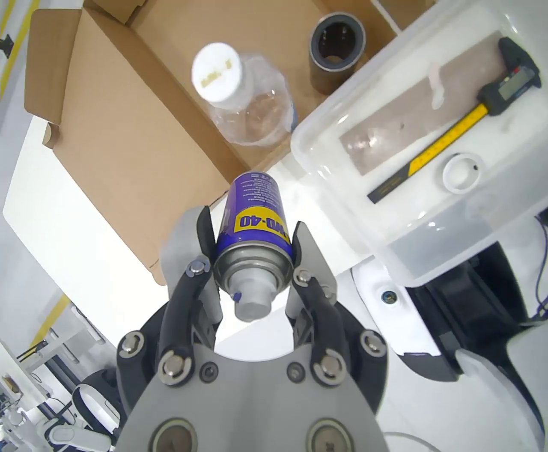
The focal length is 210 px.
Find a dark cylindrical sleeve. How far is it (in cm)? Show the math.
Location: (336, 47)
Endpoints: (309, 48), (360, 59)
Apparent size = sqrt((360 - 309)^2 + (59 - 48)^2) = 52 px
Actual size ≈ 4.8 cm
Distance = focal length * actual size / apparent size = 210 * 4.8 / 52 = 19.4 cm
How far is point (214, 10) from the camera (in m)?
0.25
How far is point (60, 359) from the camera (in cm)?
216.8
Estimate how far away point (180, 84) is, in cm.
28.7
